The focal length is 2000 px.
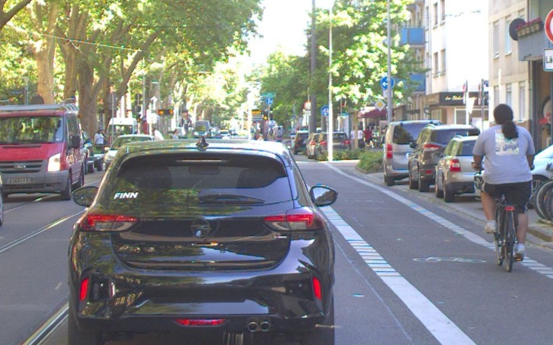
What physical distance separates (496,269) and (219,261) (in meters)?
10.7

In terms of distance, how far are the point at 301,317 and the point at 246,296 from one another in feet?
1.21

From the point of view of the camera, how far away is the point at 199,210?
1209 cm

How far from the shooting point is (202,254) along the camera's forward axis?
38.4 feet

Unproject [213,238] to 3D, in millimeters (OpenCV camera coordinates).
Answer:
(-378, 391, 11986)

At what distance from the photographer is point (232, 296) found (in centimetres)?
1192

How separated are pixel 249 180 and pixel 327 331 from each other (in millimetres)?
1066

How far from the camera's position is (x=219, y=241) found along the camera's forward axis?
11.9 meters

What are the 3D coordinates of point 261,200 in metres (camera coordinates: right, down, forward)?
(-0.09, 0.17, 12.11)

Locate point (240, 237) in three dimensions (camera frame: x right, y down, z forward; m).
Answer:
(-0.21, 0.39, 11.99)

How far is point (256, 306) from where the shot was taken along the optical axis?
1189cm

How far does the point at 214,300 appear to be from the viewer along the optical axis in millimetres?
11887

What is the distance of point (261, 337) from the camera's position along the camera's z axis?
1230cm

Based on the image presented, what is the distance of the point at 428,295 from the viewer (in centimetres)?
1848

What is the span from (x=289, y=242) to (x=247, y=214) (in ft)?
1.00

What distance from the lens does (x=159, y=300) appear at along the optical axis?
11.9 m
